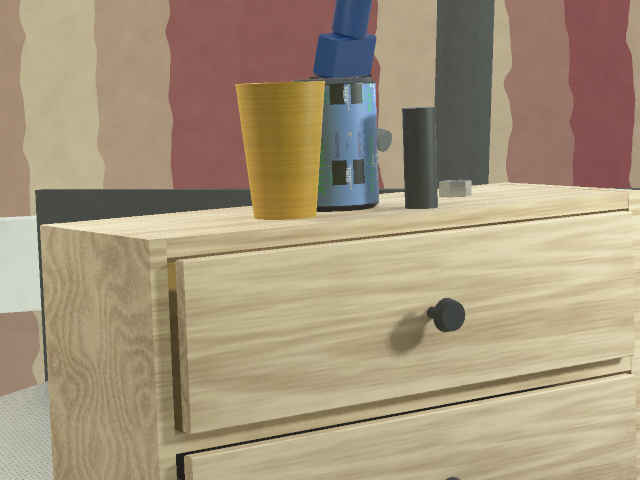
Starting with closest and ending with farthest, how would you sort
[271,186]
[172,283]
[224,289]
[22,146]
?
1. [224,289]
2. [271,186]
3. [172,283]
4. [22,146]

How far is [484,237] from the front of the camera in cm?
138.1

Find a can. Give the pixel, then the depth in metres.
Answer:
(348, 145), 1.387 metres

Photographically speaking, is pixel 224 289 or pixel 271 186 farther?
pixel 271 186

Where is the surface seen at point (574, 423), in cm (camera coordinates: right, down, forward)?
(22.1, 15.9, 145.4)

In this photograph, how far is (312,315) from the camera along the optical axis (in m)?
1.288

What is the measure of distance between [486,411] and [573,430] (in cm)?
10.3

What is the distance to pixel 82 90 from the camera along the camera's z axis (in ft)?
12.835

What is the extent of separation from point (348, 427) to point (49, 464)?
2.062 feet

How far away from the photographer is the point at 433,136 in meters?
1.390

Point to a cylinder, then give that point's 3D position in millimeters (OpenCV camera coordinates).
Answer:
[420, 157], at (83, -68, 1386)

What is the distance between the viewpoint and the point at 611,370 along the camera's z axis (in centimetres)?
149.2

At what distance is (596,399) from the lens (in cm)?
146.7

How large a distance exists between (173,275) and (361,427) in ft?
0.734

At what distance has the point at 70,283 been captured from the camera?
132.7 cm

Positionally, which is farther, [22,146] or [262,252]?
[22,146]

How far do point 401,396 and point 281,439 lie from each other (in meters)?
0.115

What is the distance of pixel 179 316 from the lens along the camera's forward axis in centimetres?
123.1

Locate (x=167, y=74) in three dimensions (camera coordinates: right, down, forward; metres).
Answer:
(-0.361, -0.392, 3.967)
